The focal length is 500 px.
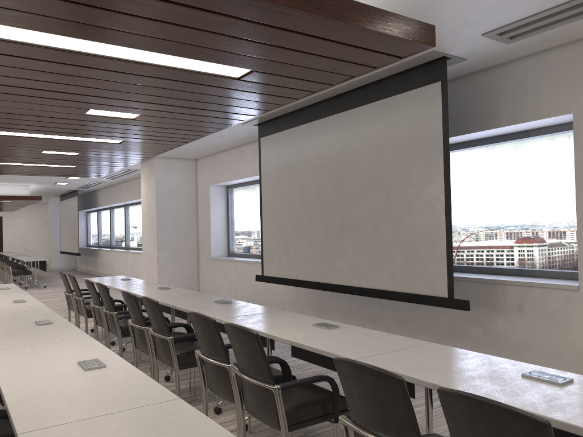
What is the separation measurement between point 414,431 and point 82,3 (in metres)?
2.24

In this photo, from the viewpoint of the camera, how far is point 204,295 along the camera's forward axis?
17.0ft

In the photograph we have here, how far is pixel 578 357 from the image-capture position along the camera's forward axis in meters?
4.15

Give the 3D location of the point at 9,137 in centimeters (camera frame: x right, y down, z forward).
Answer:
(-292, -84, 522)

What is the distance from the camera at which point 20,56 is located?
2860 millimetres

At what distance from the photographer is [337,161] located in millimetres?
5690

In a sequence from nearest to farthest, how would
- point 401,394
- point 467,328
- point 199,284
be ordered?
1. point 401,394
2. point 467,328
3. point 199,284

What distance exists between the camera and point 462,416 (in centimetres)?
157

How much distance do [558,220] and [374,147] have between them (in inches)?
73.5

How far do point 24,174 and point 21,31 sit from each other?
661cm

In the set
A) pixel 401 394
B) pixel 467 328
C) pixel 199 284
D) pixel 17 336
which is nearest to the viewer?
pixel 401 394

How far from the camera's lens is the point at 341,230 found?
5.64m

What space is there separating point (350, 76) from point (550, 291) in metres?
2.59

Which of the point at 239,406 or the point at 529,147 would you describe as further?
the point at 529,147

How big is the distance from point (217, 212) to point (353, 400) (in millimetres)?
8199

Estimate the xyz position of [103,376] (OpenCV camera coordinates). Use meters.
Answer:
(-0.87, 0.73, 2.34)

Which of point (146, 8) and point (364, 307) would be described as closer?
point (146, 8)

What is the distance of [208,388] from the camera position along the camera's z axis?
133 inches

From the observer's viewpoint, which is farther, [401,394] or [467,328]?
[467,328]

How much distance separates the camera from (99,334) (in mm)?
7214

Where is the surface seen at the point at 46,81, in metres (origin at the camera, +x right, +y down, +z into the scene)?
(-1.63, -0.91, 3.37)

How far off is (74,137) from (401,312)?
13.3ft

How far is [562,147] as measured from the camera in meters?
4.66
